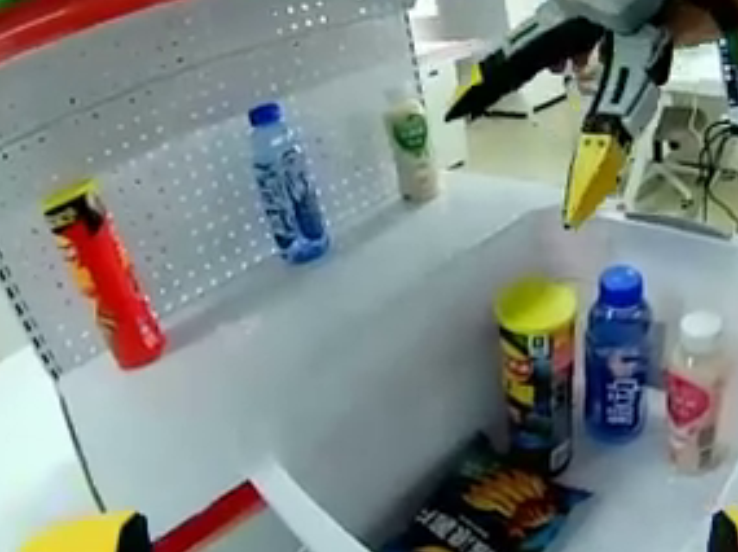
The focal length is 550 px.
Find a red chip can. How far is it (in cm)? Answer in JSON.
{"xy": [112, 299], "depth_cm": 50.8}
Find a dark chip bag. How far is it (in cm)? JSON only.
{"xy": [482, 535], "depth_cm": 42.9}
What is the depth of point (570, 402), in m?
0.49
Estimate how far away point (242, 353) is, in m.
0.54
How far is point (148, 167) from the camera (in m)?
0.61
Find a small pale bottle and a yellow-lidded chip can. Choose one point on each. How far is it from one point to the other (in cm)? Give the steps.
Small pale bottle: pixel (695, 390), depth: about 43.6 cm
Yellow-lidded chip can: pixel (532, 374), depth: about 45.5 cm
Difference across the image: about 15.0 cm
Depth difference = 45.5 - 43.6 = 1.9 cm
Total distance = sqrt(difference across the image^2 + depth difference^2) = sqrt(15.0^2 + 1.9^2) = 15.1 cm
